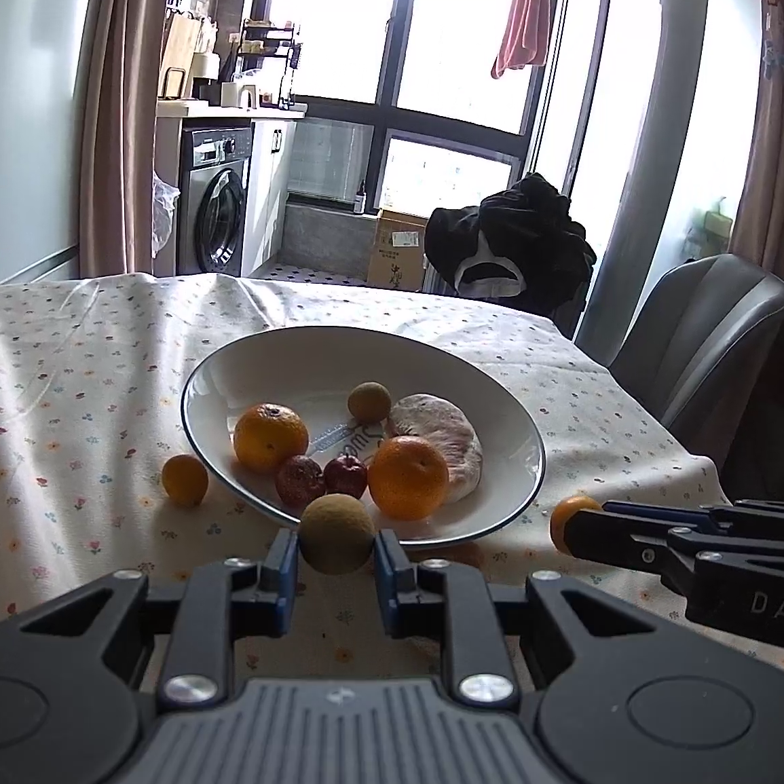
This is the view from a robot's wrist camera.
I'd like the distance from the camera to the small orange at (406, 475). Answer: ~243 millimetres
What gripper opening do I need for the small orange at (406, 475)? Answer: ~40 millimetres
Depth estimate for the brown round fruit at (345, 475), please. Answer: ~257 millimetres
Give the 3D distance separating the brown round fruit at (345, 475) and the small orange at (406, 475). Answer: ~32 millimetres
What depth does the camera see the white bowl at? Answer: ~347 millimetres
